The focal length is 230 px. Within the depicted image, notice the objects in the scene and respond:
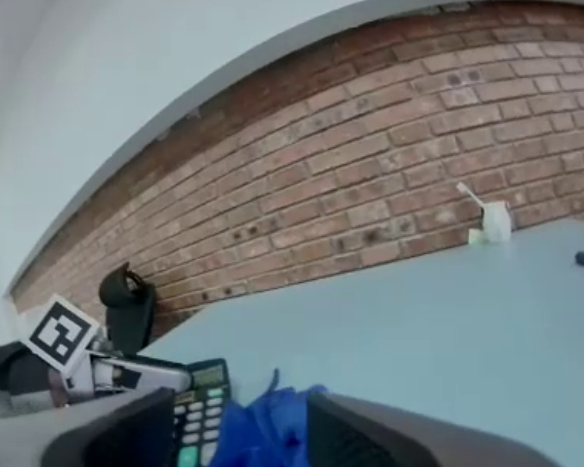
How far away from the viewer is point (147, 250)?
2.870ft

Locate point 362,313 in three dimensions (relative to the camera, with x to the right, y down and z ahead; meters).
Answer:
(0.134, 0.142, 0.415)

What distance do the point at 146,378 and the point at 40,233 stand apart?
157.6 centimetres

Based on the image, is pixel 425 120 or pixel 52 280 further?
pixel 52 280

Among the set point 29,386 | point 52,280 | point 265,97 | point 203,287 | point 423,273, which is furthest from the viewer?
point 52,280

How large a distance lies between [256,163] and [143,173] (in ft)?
1.68

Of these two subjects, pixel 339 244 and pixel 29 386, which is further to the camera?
pixel 339 244

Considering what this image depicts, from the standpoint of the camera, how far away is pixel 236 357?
0.36m

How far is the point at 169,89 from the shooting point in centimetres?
62.6

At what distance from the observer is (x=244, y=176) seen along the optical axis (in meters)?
0.75

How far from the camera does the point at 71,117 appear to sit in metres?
0.74

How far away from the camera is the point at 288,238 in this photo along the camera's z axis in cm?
73.1

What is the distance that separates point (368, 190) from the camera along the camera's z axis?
0.67m

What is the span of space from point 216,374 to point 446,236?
676 mm

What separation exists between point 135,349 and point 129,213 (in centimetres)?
60.8

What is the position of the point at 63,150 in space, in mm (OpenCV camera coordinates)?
(-1054, -467, 780)

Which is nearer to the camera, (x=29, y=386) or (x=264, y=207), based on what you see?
(x=29, y=386)

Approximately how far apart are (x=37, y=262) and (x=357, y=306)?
2.37 metres

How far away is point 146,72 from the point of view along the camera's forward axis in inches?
25.00

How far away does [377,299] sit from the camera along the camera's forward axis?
1.485 ft

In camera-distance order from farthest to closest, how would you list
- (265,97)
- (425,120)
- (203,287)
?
(203,287) > (265,97) > (425,120)

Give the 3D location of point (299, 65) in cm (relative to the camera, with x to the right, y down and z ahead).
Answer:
(4.4, -52.5, 67.9)

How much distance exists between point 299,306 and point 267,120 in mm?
568
